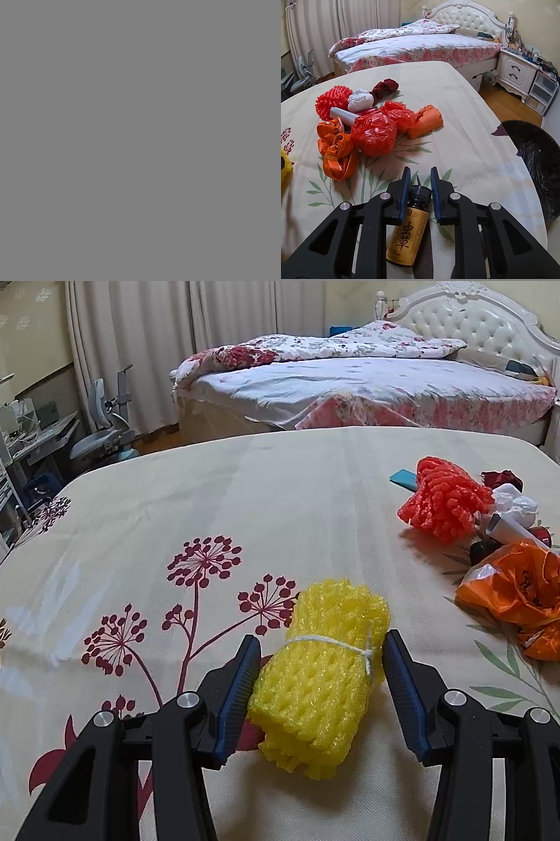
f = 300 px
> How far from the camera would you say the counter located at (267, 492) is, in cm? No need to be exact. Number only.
27
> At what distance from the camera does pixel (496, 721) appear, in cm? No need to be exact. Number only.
6
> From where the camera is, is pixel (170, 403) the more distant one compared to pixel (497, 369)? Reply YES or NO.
YES
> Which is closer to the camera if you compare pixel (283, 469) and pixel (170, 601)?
pixel (170, 601)
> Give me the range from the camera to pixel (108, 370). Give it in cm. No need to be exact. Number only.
182
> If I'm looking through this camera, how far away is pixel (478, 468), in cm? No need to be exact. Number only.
27
